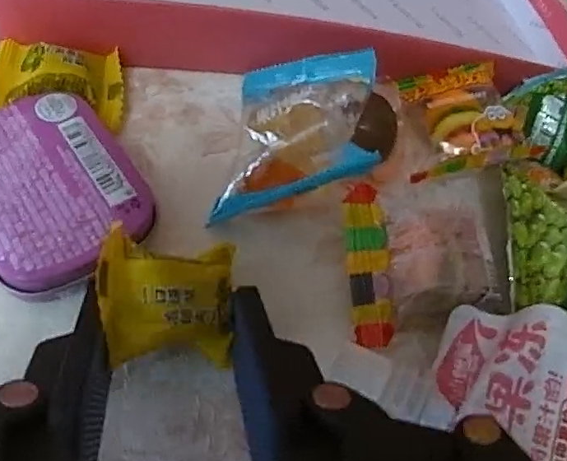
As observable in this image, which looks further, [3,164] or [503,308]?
[503,308]

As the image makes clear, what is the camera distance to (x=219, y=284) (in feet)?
0.383

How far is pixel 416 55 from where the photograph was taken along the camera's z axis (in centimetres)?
17.9

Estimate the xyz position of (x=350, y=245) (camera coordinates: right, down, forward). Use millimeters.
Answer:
(20, 5, 150)

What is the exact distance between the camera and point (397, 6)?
236mm

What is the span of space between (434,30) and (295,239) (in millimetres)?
151

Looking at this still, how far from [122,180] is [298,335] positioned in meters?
0.064

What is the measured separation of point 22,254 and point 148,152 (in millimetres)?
57

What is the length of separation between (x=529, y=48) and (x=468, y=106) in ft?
0.424

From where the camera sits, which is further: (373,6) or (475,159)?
(373,6)

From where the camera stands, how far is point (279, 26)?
0.524ft

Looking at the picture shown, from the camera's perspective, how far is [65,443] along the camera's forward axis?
2.71 inches

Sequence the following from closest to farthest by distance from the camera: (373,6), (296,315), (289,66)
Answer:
(296,315), (289,66), (373,6)

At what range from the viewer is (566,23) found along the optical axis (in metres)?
0.235

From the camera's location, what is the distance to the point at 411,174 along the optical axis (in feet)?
0.585

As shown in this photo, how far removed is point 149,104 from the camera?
16.2 centimetres

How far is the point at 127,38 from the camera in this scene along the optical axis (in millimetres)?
154

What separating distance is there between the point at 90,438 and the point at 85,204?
63 mm

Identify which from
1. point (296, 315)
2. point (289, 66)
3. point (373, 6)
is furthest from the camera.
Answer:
point (373, 6)

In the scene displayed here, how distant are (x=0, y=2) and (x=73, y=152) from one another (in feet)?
0.199

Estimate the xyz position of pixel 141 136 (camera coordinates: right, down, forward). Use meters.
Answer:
(-0.046, -0.030, 0.155)

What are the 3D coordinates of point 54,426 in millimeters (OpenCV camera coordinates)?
(-35, 33, 71)
